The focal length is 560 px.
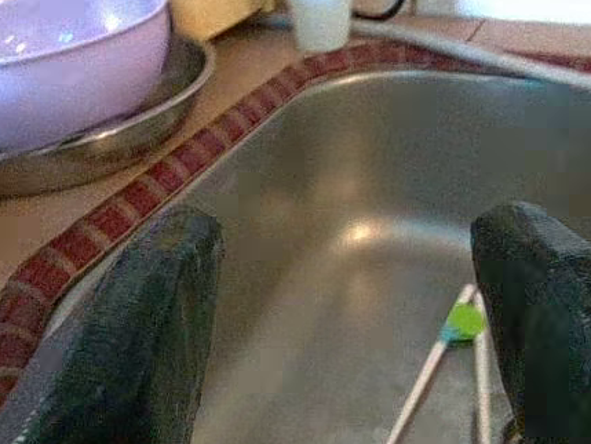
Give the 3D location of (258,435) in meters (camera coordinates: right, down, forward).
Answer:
(-0.022, 0.125, 0.333)

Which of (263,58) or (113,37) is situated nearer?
(113,37)

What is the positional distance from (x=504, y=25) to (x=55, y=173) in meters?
0.332

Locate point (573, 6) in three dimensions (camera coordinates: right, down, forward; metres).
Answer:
(0.203, -0.157, 0.390)

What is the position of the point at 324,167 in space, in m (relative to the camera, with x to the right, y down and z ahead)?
(0.021, -0.040, 0.398)

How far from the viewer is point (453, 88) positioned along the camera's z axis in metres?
0.370

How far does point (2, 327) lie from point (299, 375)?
20.0 centimetres

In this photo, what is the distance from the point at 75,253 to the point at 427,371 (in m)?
0.226

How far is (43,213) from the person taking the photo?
0.258m

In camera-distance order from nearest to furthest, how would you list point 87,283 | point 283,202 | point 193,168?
point 87,283 → point 193,168 → point 283,202

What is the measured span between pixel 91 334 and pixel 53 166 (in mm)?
210

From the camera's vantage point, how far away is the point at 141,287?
71mm

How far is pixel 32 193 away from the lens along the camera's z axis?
267mm

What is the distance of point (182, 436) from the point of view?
78mm

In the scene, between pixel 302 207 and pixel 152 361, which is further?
pixel 302 207

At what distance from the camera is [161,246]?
81 mm

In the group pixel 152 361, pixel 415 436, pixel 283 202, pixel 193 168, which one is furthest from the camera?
pixel 283 202

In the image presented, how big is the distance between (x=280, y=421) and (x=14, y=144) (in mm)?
213

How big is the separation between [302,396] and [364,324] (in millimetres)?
72

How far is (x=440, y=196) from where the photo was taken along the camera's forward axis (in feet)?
1.374

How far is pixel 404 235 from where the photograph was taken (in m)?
0.436

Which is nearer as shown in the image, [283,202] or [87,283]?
[87,283]

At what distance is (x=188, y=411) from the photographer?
0.082m
